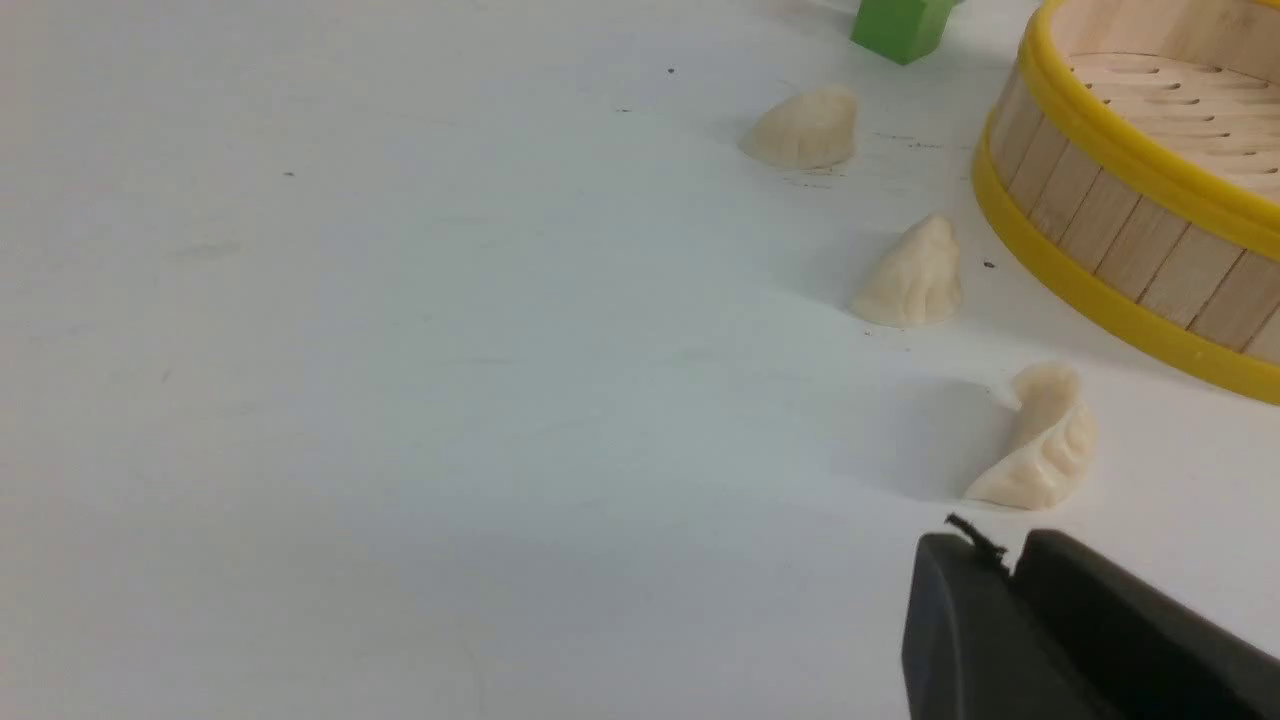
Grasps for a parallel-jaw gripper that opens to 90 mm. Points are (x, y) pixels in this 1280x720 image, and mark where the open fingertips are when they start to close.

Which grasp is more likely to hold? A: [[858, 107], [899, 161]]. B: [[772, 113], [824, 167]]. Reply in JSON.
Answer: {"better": "B", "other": "misses"}

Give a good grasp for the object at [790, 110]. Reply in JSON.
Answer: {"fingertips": [[736, 134], [867, 133]]}

